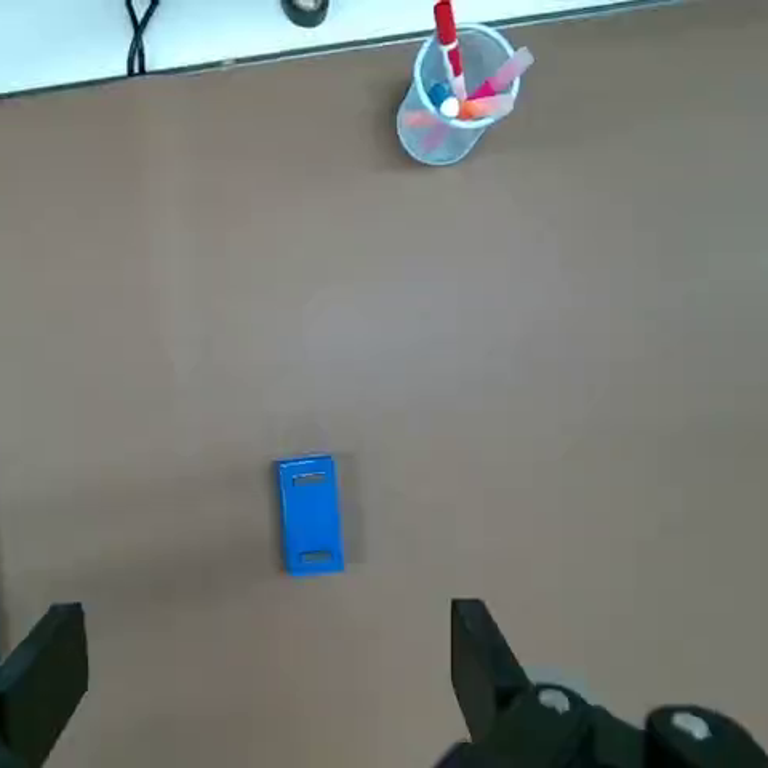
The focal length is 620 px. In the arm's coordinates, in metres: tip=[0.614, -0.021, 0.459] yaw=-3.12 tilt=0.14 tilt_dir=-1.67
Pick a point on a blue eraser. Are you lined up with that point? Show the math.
Blue eraser: at (308, 480)
Spot straight below the gripper: (293, 455)
Gap right in the image ~ 0.014 m
Gap up in the image ~ -0.020 m
Image right, in the arm's axes = (cos(yaw), sin(yaw)) = (cos(-3.12), sin(-3.12)) = (-1.000, -0.022)
Image up, in the arm's axes = (-sin(yaw), cos(yaw)) = (0.022, -1.000)
Move = gap right * image right + gap up * image up = 0.014 * (-1.000, -0.022) + (-0.020) * (0.022, -1.000) = (-0.014, 0.020) m
New position = tip + move = (0.614, -0.021) + (-0.014, 0.020) = (0.600, -0.001) m
Length of the move = sqrt((-0.014)**2 + 0.020**2) = 0.024 m
Lined up (within 0.02 m)? 0.024 >= 0.02, so no
